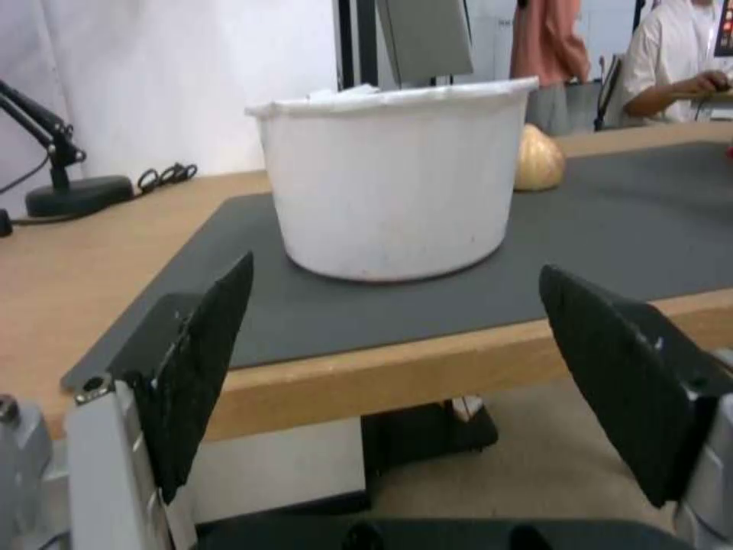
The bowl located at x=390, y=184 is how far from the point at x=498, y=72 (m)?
2.995
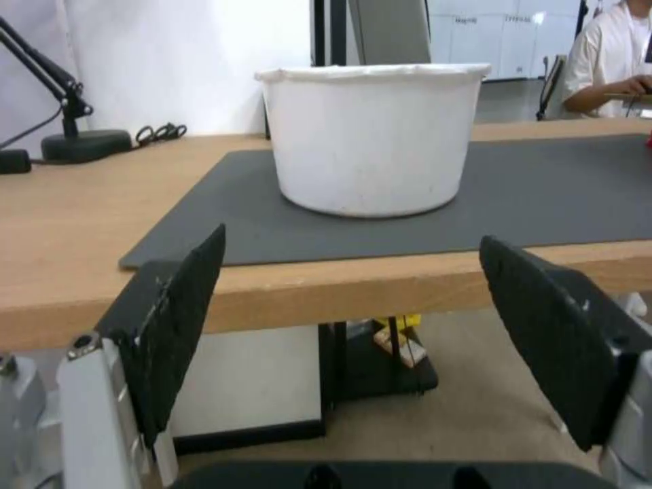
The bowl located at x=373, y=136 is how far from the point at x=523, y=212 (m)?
0.163
